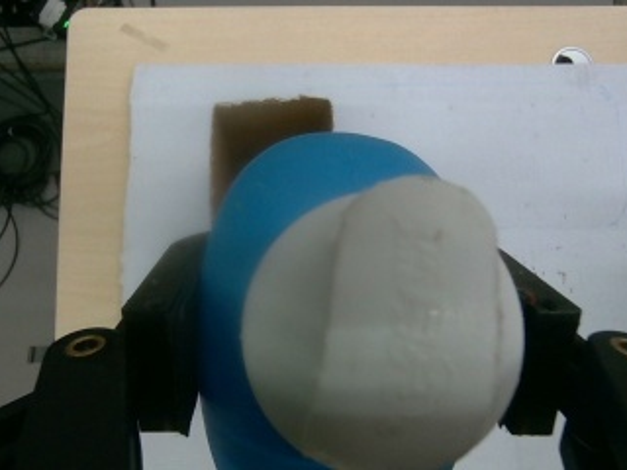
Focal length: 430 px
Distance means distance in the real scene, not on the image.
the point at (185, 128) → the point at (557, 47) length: 0.481 metres
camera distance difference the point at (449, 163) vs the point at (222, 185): 0.183 metres
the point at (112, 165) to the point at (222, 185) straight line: 0.248 metres
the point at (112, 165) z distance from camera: 0.510 metres
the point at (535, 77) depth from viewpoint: 0.542 metres
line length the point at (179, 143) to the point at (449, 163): 0.329 metres
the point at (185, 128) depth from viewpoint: 0.513 metres
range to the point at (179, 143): 0.511 metres
